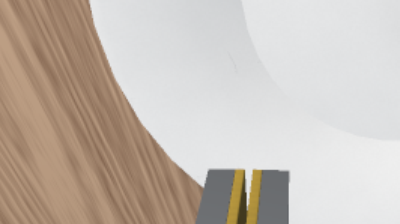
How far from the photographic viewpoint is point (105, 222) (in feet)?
0.664

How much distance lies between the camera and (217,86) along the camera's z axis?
15.3cm

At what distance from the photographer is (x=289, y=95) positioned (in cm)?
15.7

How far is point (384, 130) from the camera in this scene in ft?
0.514

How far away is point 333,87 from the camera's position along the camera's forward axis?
0.153 meters
